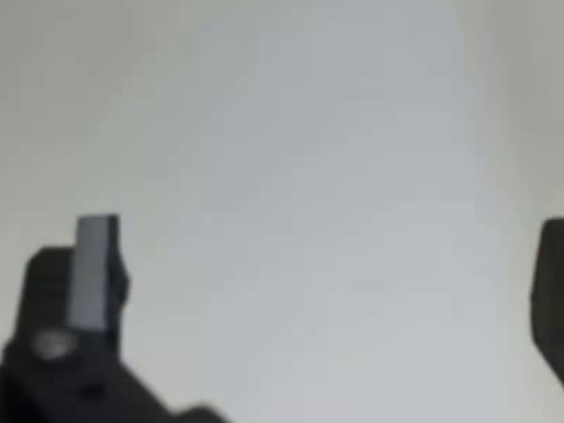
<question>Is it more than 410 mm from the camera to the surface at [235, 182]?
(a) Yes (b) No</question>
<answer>a</answer>
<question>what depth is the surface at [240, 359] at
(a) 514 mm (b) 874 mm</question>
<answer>b</answer>
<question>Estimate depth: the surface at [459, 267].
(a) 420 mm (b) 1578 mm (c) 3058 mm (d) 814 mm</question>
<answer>d</answer>
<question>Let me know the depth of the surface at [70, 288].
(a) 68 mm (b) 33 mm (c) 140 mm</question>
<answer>c</answer>
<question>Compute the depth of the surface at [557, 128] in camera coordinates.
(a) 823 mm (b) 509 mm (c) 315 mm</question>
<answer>a</answer>
